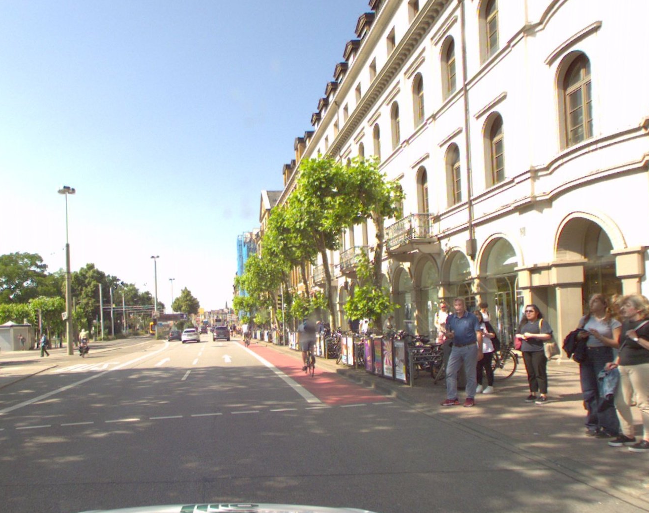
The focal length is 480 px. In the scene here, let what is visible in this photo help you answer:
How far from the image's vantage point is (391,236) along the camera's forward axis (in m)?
22.2

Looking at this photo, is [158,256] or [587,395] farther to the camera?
[158,256]

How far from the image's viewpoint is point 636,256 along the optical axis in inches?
488

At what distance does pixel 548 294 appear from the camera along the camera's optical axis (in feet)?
50.2

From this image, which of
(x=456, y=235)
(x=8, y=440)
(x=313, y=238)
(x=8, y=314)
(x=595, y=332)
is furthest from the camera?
(x=8, y=314)

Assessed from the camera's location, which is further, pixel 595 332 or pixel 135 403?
pixel 135 403

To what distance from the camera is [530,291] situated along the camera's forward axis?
15239 millimetres

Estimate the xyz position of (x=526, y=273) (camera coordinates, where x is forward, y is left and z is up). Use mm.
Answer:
(15296, -5436, -590)

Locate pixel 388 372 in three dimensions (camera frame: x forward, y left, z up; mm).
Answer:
(11830, -1421, -2752)

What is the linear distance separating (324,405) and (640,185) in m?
8.69

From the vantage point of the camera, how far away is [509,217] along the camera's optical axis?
1626cm

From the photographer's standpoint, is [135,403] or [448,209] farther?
[448,209]

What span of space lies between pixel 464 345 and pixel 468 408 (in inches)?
42.2

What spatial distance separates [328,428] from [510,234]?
36.1 feet

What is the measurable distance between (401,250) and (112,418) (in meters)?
17.0

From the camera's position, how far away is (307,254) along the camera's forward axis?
30.8 m

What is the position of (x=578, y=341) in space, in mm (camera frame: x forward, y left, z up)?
(6772, -3031, -1095)

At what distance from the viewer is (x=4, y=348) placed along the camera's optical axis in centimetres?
4272

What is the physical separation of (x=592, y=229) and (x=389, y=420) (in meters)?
9.37

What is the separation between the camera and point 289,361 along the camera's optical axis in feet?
63.0

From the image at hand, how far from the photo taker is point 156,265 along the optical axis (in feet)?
230

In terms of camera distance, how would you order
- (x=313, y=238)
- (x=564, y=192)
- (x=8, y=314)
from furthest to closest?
(x=8, y=314), (x=313, y=238), (x=564, y=192)

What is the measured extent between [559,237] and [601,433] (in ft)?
28.1
